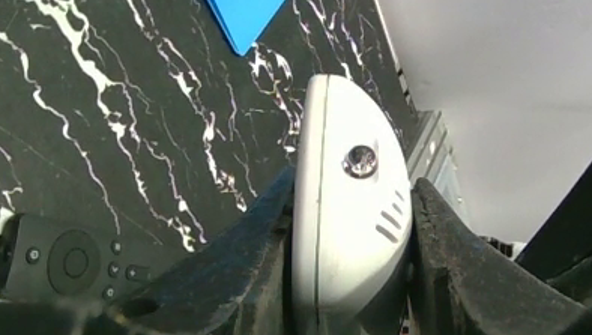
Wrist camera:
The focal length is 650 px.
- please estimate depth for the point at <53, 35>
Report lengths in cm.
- I'd estimate 35.5 cm.
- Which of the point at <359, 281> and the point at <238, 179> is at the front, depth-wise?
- It looks like the point at <359, 281> is nearer.
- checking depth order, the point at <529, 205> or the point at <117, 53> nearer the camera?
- The point at <117, 53> is closest.
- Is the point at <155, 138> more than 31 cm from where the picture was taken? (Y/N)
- Y
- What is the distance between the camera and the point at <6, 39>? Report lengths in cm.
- It's roughly 33.2 cm from the lens.
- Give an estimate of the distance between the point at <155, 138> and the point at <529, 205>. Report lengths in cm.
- Somewhere around 61.2 cm.
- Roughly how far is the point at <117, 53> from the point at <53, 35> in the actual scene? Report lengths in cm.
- About 4.4 cm apart.
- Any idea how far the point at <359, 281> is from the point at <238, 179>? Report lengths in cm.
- Best guess: 38.4 cm.
